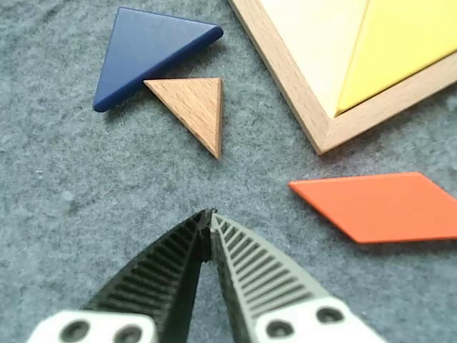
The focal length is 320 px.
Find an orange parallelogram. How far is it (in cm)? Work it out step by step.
Location: (381, 206)
Endpoints: (371, 175), (375, 242)
Size in pixels = sqrt((375 - 371)**2 + (242 - 175)**2) = 67 px
Actual size ~ 2.5 cm
Depth = focal length * actual size / size in pixels = 320 * 2.5 / 67 = 11.9 cm
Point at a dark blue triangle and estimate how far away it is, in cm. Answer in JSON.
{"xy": [149, 49], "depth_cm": 13.8}
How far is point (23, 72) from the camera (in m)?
0.157
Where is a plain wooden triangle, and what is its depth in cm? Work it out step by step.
Location: (194, 108)
Endpoints: (180, 121), (222, 81)
Size in pixels = sqrt((222 - 180)**2 + (121 - 81)**2) = 58 px
Actual size ~ 2.4 cm
Depth = focal length * actual size / size in pixels = 320 * 2.4 / 58 = 13.2 cm
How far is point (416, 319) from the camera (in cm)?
12.3
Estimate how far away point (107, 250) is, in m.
0.143
